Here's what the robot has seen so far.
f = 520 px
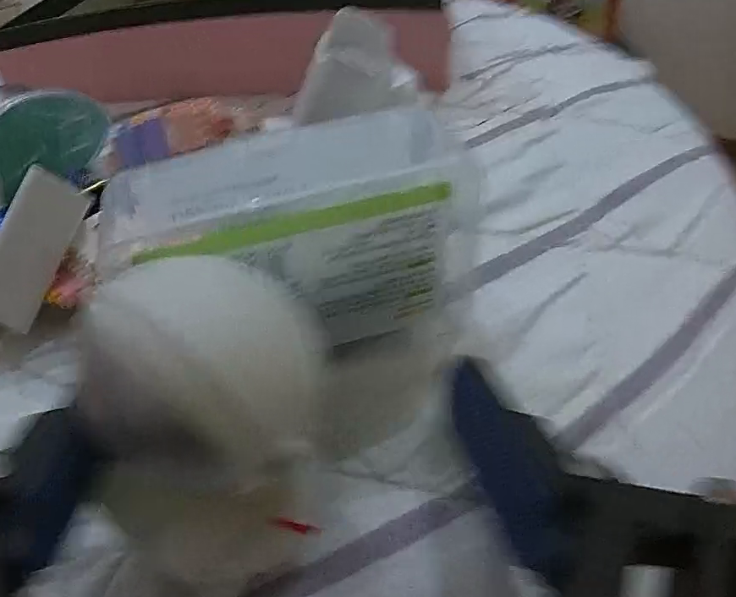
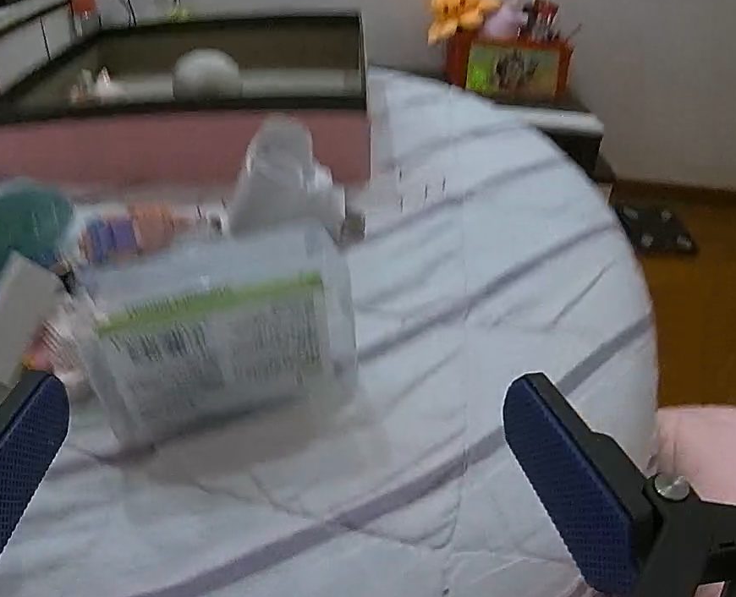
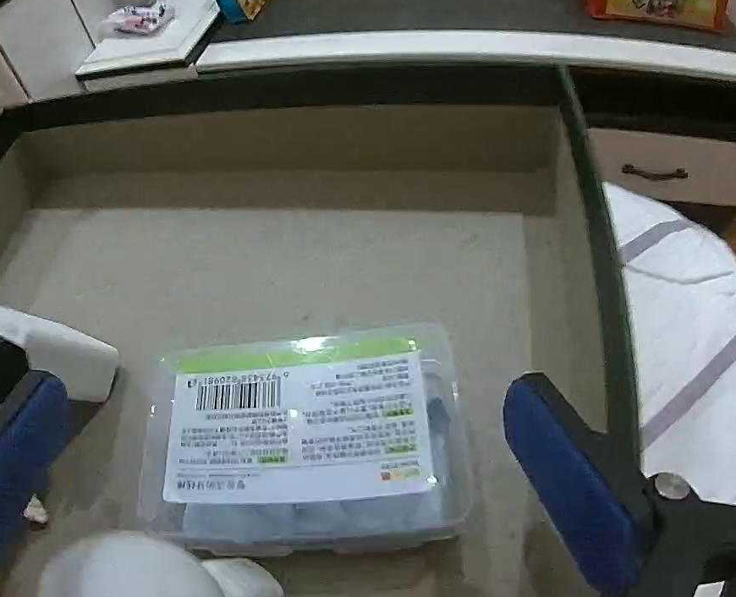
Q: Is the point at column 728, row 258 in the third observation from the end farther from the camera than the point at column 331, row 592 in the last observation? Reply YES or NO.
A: YES
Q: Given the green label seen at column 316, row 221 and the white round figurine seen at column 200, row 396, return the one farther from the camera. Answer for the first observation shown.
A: green label
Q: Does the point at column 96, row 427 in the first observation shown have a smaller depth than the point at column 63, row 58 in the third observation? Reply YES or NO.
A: YES
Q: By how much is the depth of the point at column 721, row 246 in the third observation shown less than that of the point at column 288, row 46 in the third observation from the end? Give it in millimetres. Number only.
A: 45
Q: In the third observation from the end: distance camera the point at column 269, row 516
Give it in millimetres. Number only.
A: 93
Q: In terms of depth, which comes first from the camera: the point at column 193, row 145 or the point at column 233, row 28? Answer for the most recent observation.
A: point at column 193, row 145
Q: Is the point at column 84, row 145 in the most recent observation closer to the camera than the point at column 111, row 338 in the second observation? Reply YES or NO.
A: NO
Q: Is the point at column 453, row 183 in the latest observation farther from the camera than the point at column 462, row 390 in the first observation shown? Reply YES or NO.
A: YES
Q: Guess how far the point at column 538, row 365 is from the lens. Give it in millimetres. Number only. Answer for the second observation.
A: 201
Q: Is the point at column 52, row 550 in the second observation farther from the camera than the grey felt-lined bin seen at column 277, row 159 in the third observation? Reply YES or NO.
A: NO
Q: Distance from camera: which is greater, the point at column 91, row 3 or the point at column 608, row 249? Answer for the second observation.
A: point at column 91, row 3
